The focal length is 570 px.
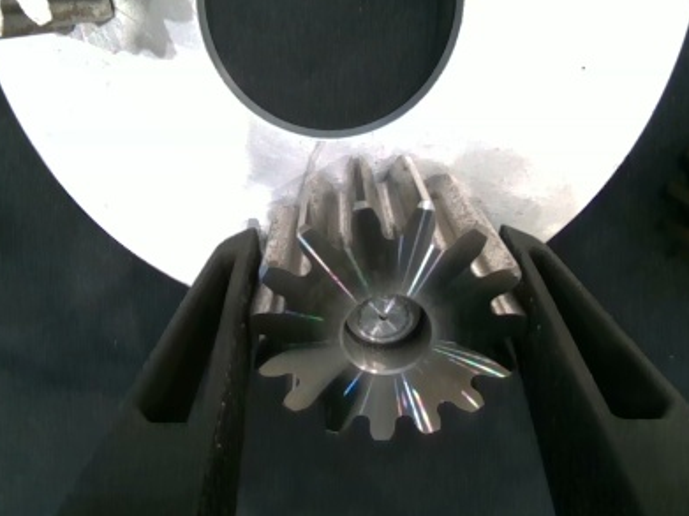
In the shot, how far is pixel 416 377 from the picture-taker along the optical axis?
0.105 m

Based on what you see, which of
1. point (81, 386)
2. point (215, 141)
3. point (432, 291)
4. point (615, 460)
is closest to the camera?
point (615, 460)

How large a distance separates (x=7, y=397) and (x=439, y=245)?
0.130 m

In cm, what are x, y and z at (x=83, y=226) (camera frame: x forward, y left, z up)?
(13.3, 6.2, 0.7)

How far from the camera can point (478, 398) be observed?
0.108m

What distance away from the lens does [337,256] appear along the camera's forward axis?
98 mm

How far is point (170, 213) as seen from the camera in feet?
0.412

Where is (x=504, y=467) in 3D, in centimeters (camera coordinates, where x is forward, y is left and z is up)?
(16.5, -4.6, -6.1)

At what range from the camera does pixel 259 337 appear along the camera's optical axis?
0.102 m

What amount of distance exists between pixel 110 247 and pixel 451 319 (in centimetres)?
8.3

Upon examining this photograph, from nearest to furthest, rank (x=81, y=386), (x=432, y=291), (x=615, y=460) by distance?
1. (x=615, y=460)
2. (x=432, y=291)
3. (x=81, y=386)

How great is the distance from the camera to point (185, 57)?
112mm

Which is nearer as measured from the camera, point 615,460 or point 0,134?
point 615,460

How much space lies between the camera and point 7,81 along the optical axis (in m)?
0.113

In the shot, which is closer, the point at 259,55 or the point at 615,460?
the point at 615,460

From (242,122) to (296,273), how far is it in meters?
0.039

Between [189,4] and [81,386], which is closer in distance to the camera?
[189,4]

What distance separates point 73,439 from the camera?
0.160 metres

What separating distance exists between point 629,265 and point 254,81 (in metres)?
0.097

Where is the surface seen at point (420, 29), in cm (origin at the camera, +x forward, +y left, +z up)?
(11.6, -1.5, 4.6)

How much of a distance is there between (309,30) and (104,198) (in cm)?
5.6

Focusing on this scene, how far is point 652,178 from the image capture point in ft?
0.426

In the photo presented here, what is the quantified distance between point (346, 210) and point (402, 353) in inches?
1.14
